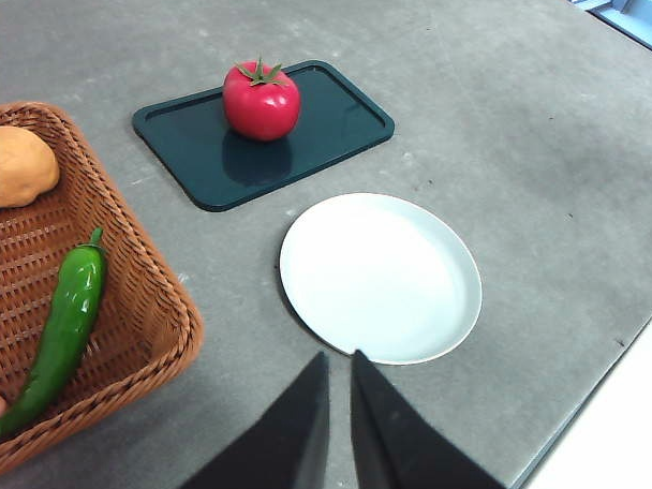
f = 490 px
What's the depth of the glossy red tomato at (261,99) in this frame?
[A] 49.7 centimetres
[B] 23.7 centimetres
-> [A]
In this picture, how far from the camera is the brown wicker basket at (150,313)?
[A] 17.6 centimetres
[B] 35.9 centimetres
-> [B]
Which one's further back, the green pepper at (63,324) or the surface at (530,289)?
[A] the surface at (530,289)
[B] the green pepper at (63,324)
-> [A]
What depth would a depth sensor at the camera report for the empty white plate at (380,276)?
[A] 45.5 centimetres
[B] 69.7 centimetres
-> [A]
